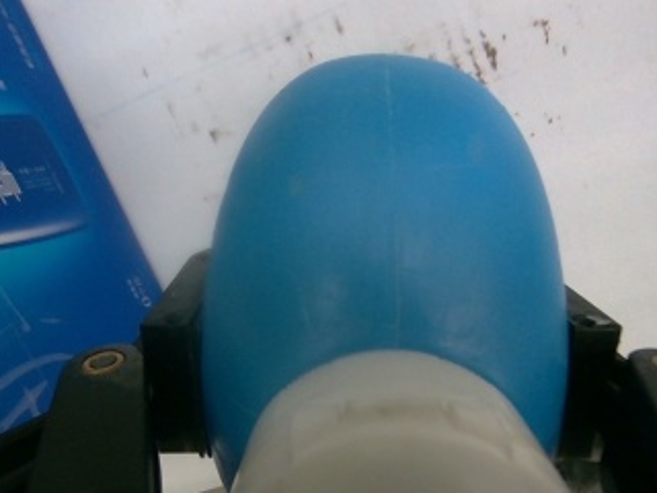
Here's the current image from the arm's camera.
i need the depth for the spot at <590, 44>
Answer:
27.7 cm.
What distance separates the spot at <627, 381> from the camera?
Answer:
7.1 cm.
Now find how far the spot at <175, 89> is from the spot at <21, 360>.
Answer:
18.3 cm.
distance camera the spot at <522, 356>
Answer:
7.0 cm.
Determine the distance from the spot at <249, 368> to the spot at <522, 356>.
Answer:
4.3 cm.
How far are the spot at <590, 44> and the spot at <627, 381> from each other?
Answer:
27.6 cm.
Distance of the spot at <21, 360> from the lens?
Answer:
18.0 cm.
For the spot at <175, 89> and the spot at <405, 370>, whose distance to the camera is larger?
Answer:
The spot at <175, 89>.
